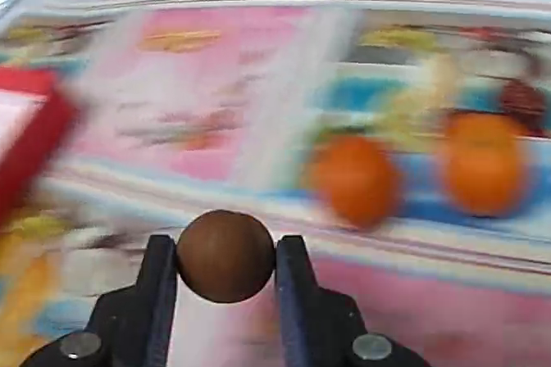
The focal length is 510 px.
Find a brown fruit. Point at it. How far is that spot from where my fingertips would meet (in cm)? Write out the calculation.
Where the fingertips would meet: at (225, 265), depth ≈ 12.9 cm
Brown fruit: at (225, 250), depth ≈ 11.0 cm
Ahead = object depth - fingertip depth = 11.0 - 12.9 = -1.9 cm
Right of the fingertips ≈ 0.0 cm
Down from the fingertips ≈ -0.9 cm
Straight-line distance = √(ahead² + right² + down²) = √((-1.9)² + 0.0² + (-0.9)²) = 2.1 cm
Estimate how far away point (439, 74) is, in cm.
21.1
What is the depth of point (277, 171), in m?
0.20
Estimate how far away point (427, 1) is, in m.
0.25
